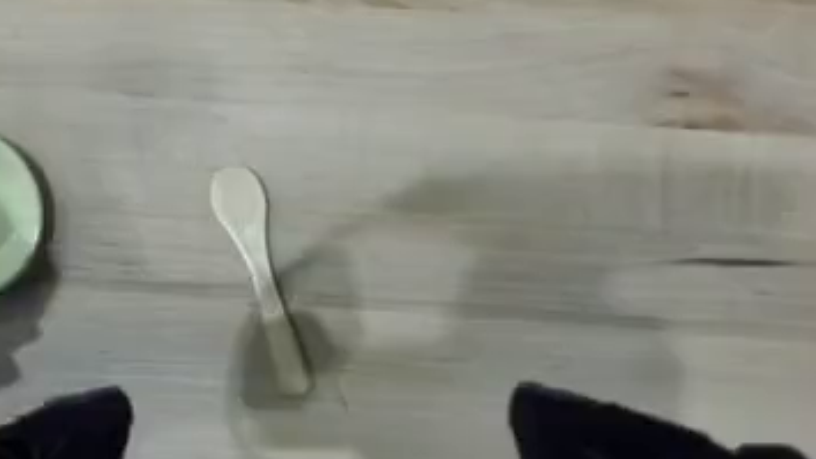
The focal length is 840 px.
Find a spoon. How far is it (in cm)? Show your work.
Pixel: (238, 194)
Edges: (228, 169), (303, 393)
Span in the image = sqrt((303 - 228)**2 + (393 - 169)**2) = 236 px
Physical span ~ 11.0 cm
Depth = focal length * physical span / span in the image = 840 * 11.0 / 236 = 39.2 cm
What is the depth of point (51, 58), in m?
0.391
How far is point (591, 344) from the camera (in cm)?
39.3
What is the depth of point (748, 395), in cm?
39.2
